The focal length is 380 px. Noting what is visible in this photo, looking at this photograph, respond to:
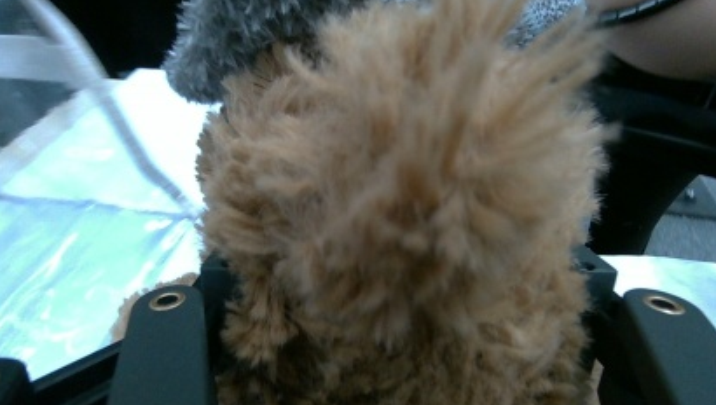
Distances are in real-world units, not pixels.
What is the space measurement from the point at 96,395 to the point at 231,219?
37 millimetres

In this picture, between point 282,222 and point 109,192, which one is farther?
point 109,192

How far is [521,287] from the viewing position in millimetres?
66

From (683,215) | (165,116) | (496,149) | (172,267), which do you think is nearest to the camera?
(496,149)

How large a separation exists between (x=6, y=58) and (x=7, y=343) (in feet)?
0.61

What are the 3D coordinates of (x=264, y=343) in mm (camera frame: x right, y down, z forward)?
(-17, 26, 70)

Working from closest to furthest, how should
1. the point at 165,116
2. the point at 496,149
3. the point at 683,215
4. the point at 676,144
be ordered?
the point at 496,149 < the point at 676,144 < the point at 165,116 < the point at 683,215

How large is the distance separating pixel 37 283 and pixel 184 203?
4.73 inches

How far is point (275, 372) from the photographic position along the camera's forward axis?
71mm

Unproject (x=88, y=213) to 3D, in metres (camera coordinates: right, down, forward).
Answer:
(-0.239, 0.010, 0.329)

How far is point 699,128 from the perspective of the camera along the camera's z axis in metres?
0.34

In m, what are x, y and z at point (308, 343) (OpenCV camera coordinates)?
(-0.009, 0.026, 0.069)

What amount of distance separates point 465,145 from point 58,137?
0.49m

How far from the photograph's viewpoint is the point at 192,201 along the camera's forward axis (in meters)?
0.32

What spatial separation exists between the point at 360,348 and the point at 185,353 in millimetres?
28

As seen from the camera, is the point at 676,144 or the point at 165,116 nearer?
the point at 676,144

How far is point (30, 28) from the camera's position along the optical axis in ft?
0.64

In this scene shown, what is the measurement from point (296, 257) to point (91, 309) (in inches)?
10.95

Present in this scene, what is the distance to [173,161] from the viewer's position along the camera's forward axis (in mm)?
378

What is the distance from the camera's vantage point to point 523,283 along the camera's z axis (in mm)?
66

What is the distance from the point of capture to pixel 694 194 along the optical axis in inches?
46.46

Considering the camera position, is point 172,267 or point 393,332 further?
point 172,267

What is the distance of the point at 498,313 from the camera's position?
0.07 meters
